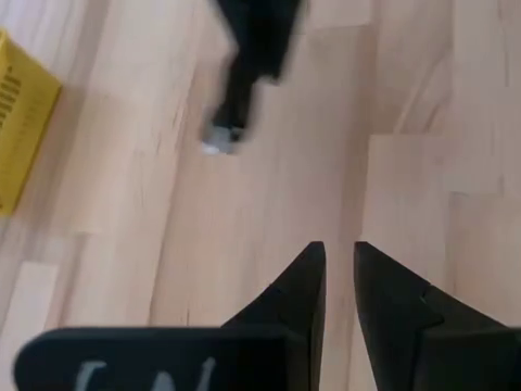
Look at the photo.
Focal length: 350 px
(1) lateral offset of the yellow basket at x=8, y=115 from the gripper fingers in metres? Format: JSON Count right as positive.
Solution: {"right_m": -0.248}
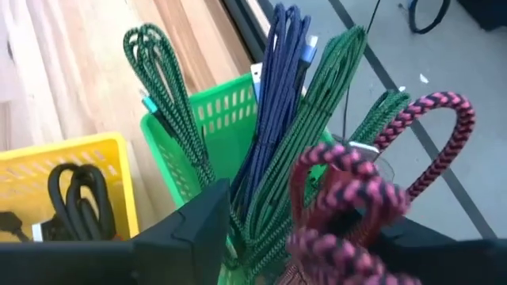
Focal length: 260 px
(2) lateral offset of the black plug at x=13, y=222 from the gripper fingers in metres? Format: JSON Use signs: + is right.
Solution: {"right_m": -0.169}
